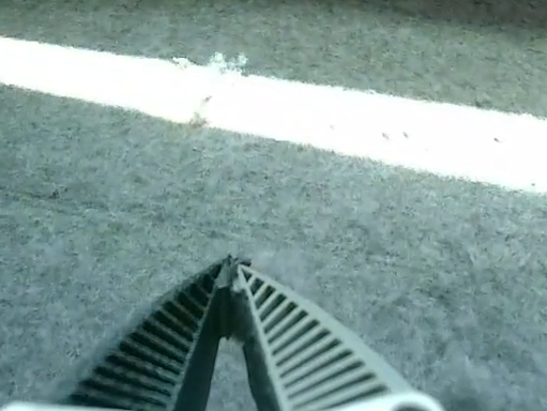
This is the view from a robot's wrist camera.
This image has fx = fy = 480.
depth of the spot at <62, 19> = 13in
range to the bright sun strip at <368, 126> = 12in
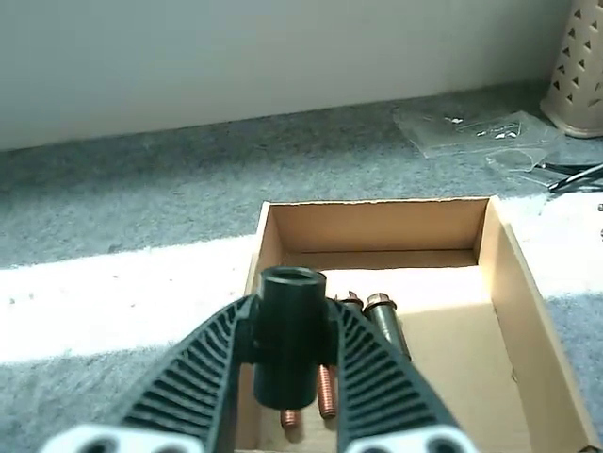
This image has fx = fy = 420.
depth of the spot at <456, 84> = 19in
range to the black cylindrical sleeve at <290, 341> = 5in
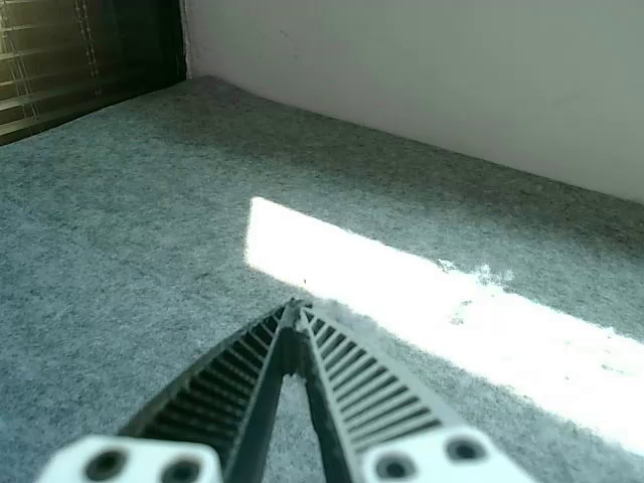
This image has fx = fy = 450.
depth of the pale wall at <453, 70> = 17in
range to the spot at <39, 167> = 16in
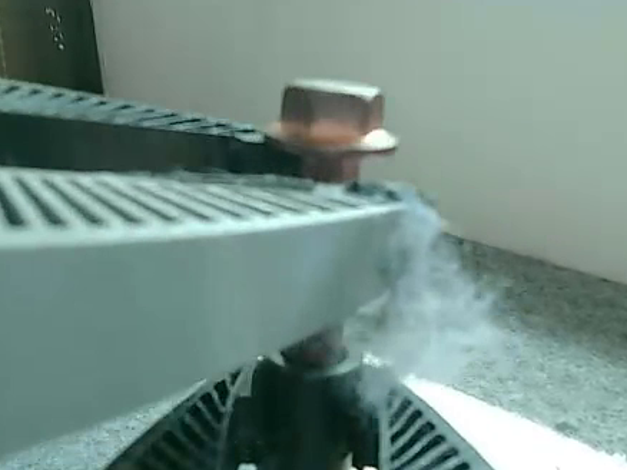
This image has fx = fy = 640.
depth of the sleeve at <299, 467> = 4in
range to the spot at <249, 433> = 4in
